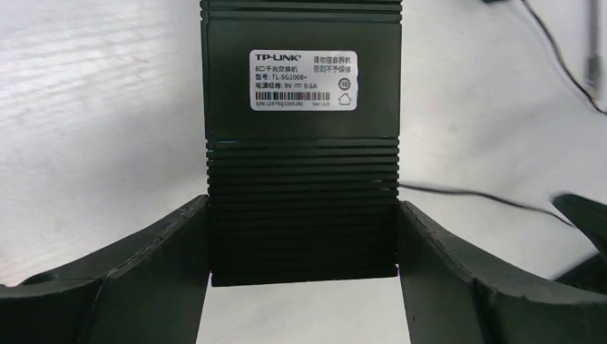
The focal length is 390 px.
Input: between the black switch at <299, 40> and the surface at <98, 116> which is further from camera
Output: surface at <98, 116>
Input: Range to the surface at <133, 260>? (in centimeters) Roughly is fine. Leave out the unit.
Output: 9
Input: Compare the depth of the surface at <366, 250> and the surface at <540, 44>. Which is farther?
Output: surface at <540, 44>
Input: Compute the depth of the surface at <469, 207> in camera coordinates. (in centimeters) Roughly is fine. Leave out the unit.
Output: 34
